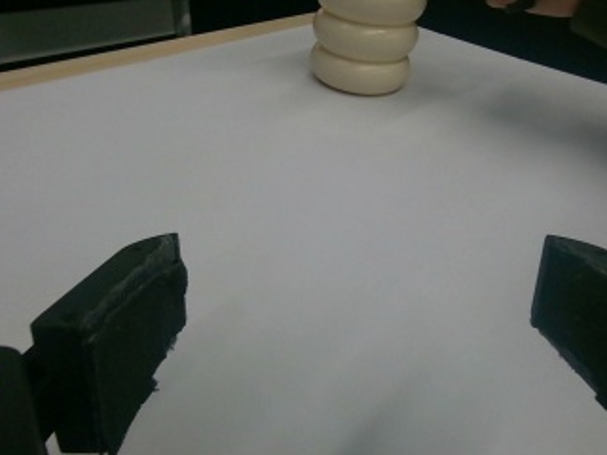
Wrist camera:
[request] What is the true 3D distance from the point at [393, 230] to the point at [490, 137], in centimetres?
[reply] 17.3 cm.
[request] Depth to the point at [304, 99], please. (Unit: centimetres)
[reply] 38.9 cm.
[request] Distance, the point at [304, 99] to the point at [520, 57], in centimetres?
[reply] 39.0 cm.
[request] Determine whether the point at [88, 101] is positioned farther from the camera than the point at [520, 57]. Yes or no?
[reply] No.
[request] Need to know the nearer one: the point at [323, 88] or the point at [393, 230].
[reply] The point at [393, 230].
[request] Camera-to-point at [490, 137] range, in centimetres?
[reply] 36.3 cm.
